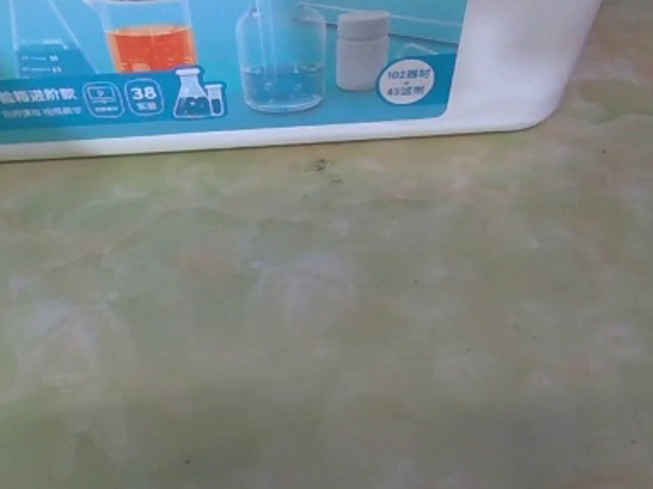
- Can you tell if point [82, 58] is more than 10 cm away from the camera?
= Yep.
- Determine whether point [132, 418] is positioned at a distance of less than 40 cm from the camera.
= Yep.
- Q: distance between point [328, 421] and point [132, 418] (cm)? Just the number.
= 5
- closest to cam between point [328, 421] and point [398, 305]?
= point [328, 421]
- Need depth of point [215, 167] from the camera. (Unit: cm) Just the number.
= 24
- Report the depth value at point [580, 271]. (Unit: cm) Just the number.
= 21
